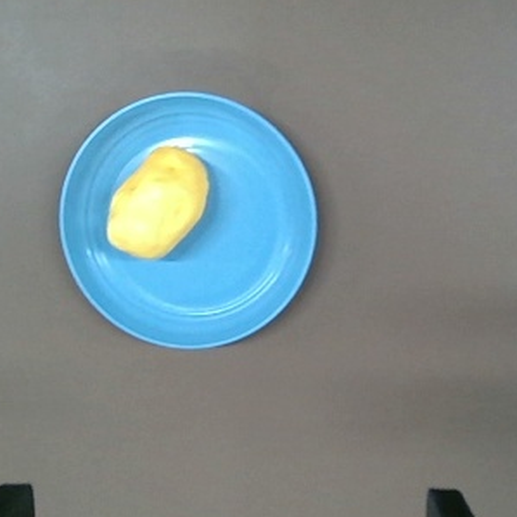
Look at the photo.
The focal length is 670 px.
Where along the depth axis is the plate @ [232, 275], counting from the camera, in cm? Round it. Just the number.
54
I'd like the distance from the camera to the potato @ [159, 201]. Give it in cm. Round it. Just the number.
48
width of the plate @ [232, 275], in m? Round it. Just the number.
0.20
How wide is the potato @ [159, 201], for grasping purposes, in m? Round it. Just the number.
0.06
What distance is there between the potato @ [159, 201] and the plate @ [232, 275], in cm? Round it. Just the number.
9
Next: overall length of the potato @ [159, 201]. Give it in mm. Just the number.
90
